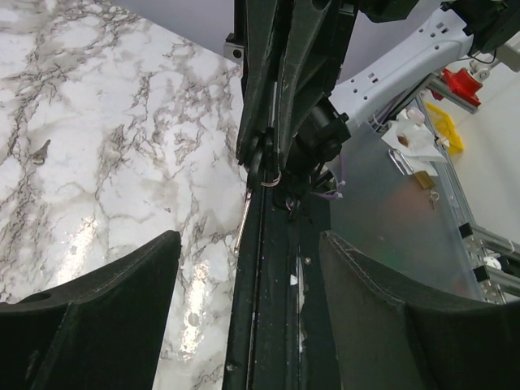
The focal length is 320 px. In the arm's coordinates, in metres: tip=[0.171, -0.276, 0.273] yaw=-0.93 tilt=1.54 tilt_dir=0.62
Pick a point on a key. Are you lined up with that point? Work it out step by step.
Key: pixel (237, 248)
Spot straight below the gripper: (152, 351)
Gap right in the image ~ 0.087 m
Gap up in the image ~ 0.140 m
Image right, in the arm's axes = (cos(yaw), sin(yaw)) = (cos(-0.93), sin(-0.93)) = (0.598, -0.802)
Image up, in the arm's axes = (-sin(yaw), cos(yaw)) = (0.802, 0.598)
Move = gap right * image right + gap up * image up = 0.087 * (0.598, -0.802) + 0.140 * (0.802, 0.598) = (0.164, 0.014) m
Goal = tip + move = (0.171, -0.276) + (0.164, 0.014) = (0.335, -0.262) m
Distance to move = sqrt(0.164**2 + 0.014**2) = 0.165 m
Lined up (within 0.02 m)? 0.165 >= 0.02, so no
